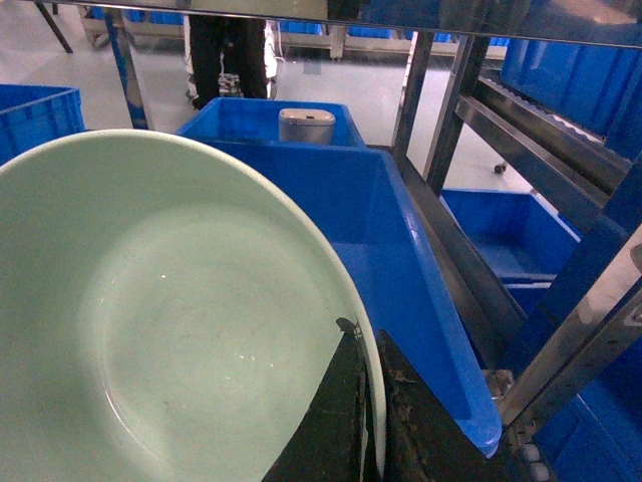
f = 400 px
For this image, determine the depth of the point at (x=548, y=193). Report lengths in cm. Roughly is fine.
61cm
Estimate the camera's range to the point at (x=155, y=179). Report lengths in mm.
102mm
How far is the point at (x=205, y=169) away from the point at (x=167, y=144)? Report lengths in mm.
10mm
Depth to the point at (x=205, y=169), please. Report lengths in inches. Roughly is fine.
4in
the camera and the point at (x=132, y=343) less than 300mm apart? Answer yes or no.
Yes
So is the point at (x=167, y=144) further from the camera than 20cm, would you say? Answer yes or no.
No
